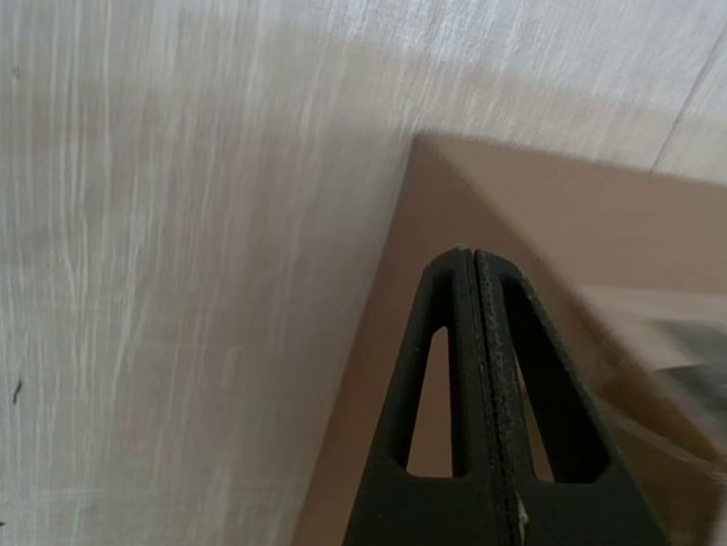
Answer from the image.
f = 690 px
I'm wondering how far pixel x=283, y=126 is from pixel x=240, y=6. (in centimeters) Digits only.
3.0
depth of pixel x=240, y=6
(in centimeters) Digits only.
17.6
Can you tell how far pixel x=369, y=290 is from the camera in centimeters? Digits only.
21.2
